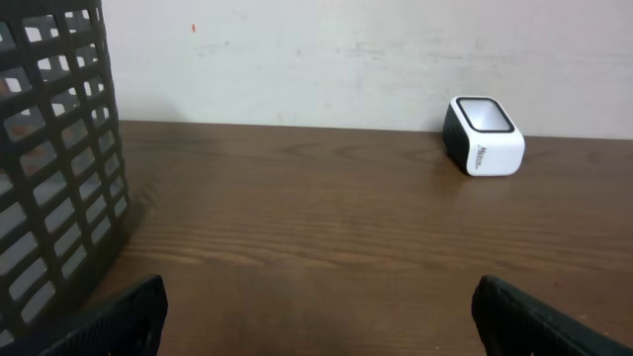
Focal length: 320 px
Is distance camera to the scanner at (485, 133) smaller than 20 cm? no
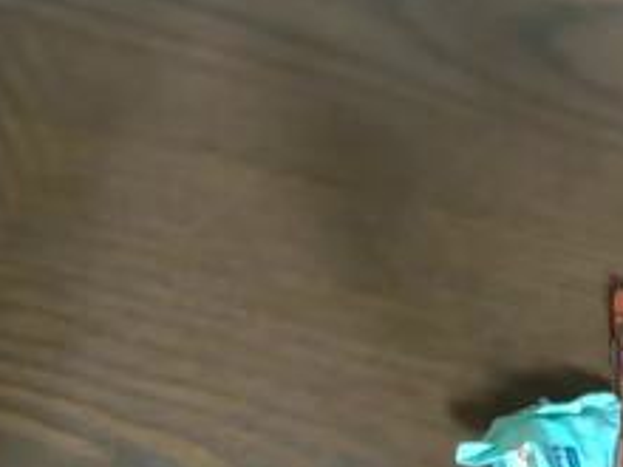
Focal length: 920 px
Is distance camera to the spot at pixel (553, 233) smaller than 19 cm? no
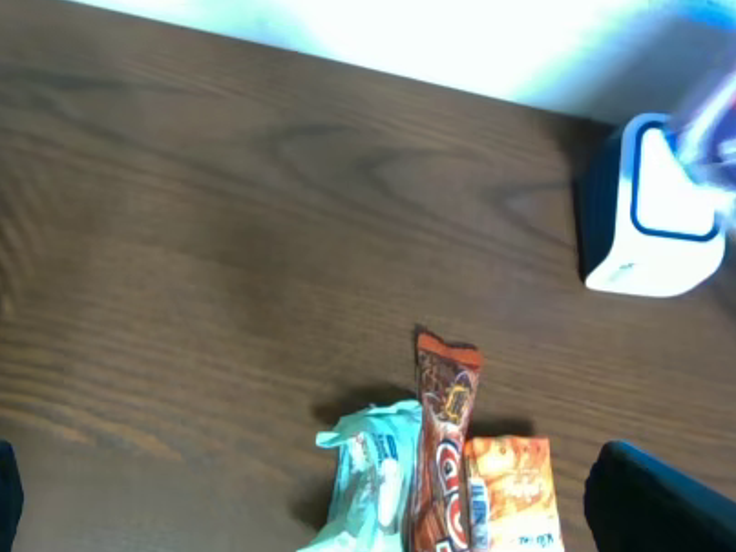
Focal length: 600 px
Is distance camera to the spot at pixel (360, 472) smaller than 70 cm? yes
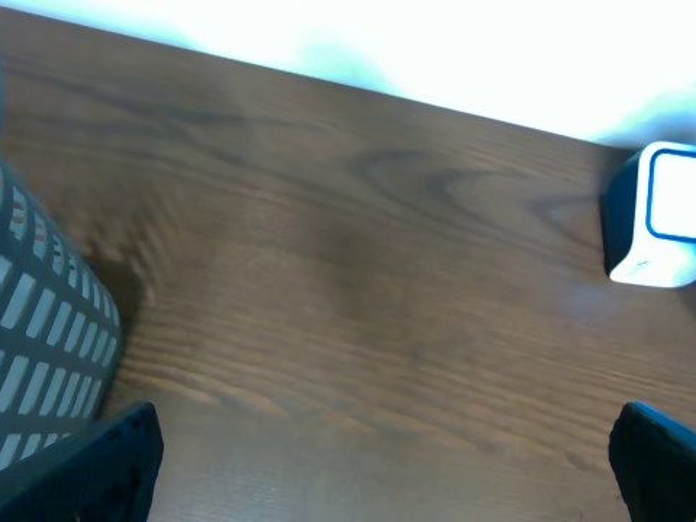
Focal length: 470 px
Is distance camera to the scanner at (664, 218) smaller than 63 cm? yes
